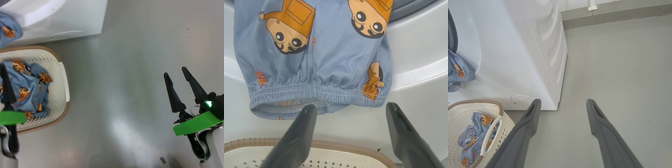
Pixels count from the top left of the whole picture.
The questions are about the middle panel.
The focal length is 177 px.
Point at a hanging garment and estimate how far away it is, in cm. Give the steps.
Pixel: (327, 57)
Edges: (233, 37), (387, 42)
Apparent size = sqrt((387 - 233)^2 + (42 - 37)^2) = 154 px
True size: about 14.7 cm
Depth = focal length * true size / apparent size = 177 * 14.7 / 154 = 16.9 cm
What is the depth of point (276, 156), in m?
0.069
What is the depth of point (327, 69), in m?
0.156
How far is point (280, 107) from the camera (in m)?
0.187
